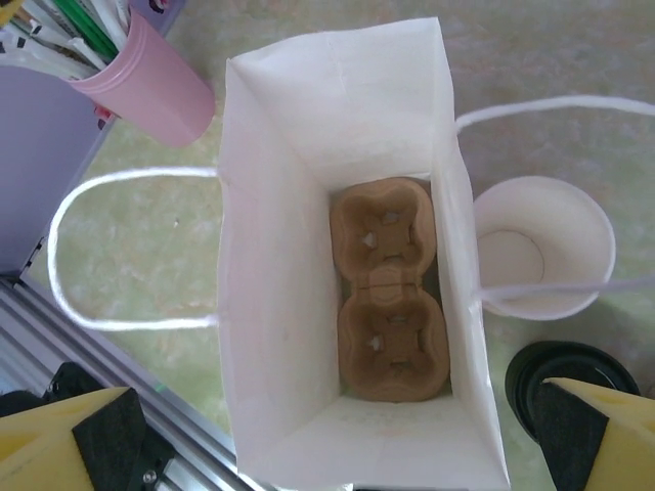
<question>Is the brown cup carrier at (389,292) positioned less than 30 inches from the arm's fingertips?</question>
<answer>yes</answer>
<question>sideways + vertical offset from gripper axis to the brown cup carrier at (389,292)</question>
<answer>2.1 inches to the right / 5.0 inches down</answer>
